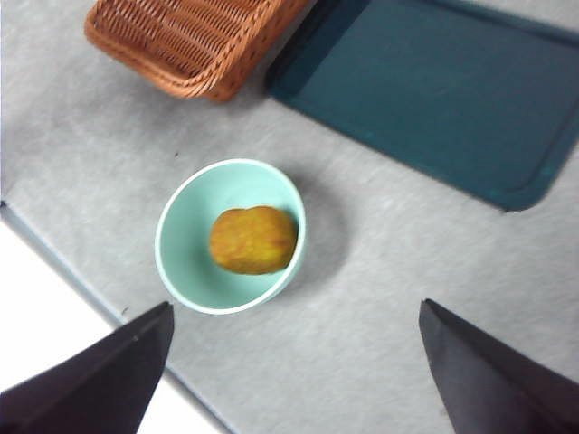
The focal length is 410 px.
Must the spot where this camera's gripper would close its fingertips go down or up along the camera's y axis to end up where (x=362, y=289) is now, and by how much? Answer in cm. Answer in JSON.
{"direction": "down", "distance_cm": 2.8}

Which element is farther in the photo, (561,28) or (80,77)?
(80,77)

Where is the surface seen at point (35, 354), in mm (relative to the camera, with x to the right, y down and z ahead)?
(-242, 129, 379)

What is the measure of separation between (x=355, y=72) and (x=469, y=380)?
335 mm

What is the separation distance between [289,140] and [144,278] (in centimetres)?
18.5

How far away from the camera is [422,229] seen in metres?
0.321

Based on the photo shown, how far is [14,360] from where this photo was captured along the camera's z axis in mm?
384

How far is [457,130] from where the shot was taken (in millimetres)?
335

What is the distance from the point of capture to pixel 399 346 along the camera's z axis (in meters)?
0.299

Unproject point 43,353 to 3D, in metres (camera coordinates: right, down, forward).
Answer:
(-0.233, 0.128, 0.377)

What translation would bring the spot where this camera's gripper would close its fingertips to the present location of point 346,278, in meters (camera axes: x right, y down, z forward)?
(0.039, 0.021, 0.202)

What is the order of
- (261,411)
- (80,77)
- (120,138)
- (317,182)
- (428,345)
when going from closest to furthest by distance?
(428,345) < (261,411) < (317,182) < (120,138) < (80,77)

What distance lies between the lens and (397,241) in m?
0.323

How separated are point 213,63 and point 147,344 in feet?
0.968

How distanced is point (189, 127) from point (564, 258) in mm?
346

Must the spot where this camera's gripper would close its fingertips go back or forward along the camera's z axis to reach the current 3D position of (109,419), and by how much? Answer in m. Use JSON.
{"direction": "back", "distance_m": 0.035}

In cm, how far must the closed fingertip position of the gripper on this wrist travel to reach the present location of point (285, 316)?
21.3

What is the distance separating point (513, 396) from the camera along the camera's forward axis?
0.254 feet

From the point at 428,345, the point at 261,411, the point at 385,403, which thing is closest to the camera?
the point at 428,345

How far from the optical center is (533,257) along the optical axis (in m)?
0.293

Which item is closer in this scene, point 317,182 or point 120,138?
point 317,182

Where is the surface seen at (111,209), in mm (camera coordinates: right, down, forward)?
(-186, -7, 411)

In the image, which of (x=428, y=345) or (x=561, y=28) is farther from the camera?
(x=561, y=28)

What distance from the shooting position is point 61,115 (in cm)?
47.4

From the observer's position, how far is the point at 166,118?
1.408ft

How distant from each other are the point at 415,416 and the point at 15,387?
0.875ft

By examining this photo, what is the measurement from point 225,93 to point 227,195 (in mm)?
115
